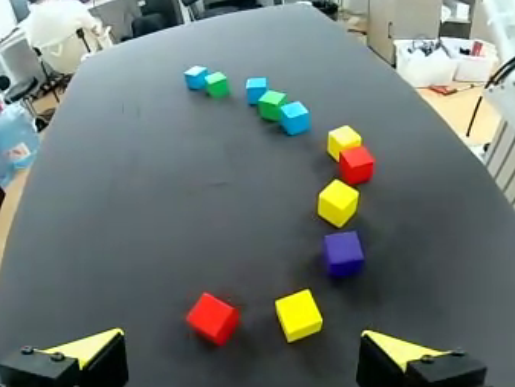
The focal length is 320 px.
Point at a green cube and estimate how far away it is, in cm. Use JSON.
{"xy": [272, 100], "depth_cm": 42.7}
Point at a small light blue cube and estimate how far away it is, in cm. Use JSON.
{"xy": [295, 118], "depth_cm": 40.0}
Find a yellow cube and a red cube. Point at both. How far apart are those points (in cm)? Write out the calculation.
Yellow cube: at (298, 314), depth ≈ 24.7 cm
Red cube: at (214, 318), depth ≈ 25.4 cm
Gap in the image plane ≈ 6.8 cm
Depth gap = 25.4 - 24.7 = 0.7 cm
Straight-line distance = √(gap in the image plane² + depth gap²) = √(6.8² + 0.7²) = 6.8 cm
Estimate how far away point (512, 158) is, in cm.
51.5
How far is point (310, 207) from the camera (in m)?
0.34
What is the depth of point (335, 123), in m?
0.43
